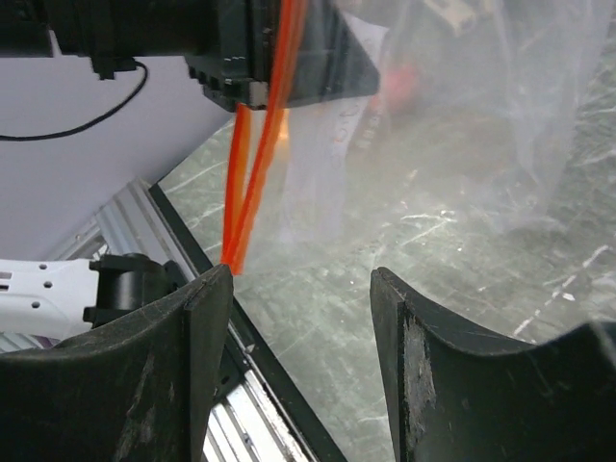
Determine whether pixel 52,214 is located at a distance greater than 100 cm from the camera. Answer in JSON.
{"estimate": false}

what depth is pixel 279,417 at
I need it in centimeters. Answer in JSON.
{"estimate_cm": 38.7}

In terms of distance to the camera, which is greater: pixel 124,60 or pixel 478,226? Answer in JSON.
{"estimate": "pixel 478,226"}

Pixel 534,165 or pixel 206,423, farther from camera? Answer in JSON.
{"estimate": "pixel 534,165"}

What's the range from the camera to pixel 453,243? I need it in centimeters. Answer in JSON.
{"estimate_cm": 40.5}

